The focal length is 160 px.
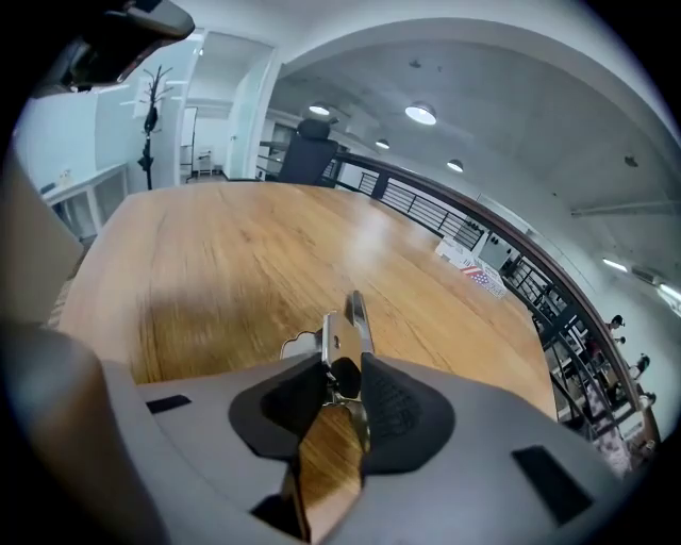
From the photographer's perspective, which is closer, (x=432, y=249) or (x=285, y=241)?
(x=285, y=241)

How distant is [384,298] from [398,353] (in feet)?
0.263

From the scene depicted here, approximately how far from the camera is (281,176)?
48.21 inches

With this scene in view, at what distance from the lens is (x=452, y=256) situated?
1.450 ft

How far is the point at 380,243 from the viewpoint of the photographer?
1.218 feet

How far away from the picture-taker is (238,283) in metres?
0.163

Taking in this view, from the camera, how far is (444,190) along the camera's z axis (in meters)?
0.720

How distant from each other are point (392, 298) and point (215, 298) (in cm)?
21.6

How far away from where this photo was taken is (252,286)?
0.544ft

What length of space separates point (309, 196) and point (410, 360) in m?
0.548

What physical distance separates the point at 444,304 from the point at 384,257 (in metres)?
0.143

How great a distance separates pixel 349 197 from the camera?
2.364ft

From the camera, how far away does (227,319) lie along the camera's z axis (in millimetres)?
127

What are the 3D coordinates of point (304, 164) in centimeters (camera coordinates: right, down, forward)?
(-29.6, -83.6, 106.1)

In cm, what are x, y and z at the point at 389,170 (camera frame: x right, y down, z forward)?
(28.7, -65.9, 89.5)

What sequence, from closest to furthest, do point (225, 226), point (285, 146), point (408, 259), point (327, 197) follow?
point (225, 226) → point (408, 259) → point (327, 197) → point (285, 146)

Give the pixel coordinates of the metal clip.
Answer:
(348, 326)

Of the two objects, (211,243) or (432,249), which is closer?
(211,243)
